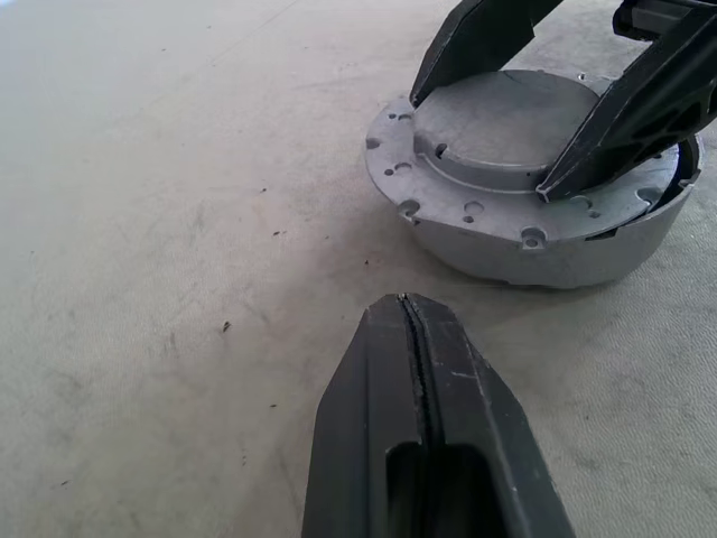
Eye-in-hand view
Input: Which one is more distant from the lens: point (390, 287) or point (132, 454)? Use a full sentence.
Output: For point (390, 287) versus point (132, 454), the deeper object is point (390, 287).
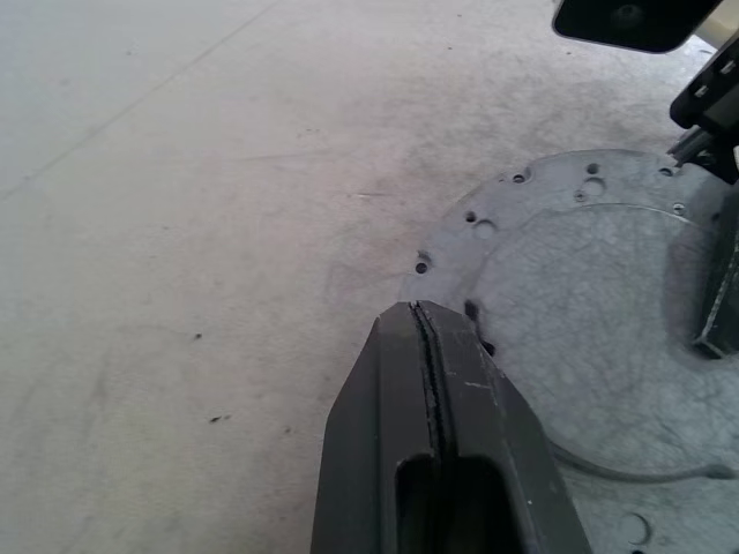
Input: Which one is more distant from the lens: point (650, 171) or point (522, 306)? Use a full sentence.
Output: For point (650, 171) versus point (522, 306), the deeper object is point (650, 171).
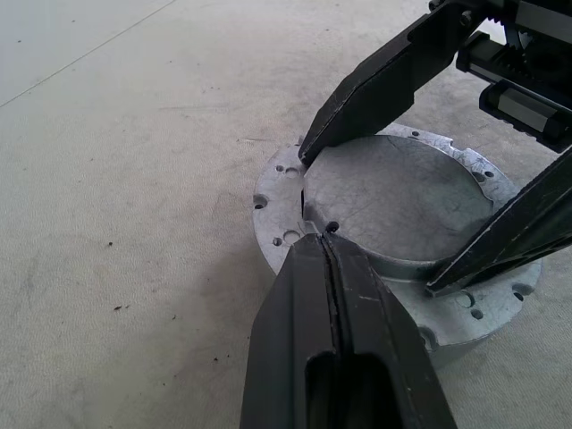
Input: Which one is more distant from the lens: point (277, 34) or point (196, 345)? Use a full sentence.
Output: For point (277, 34) versus point (196, 345), the deeper object is point (277, 34).
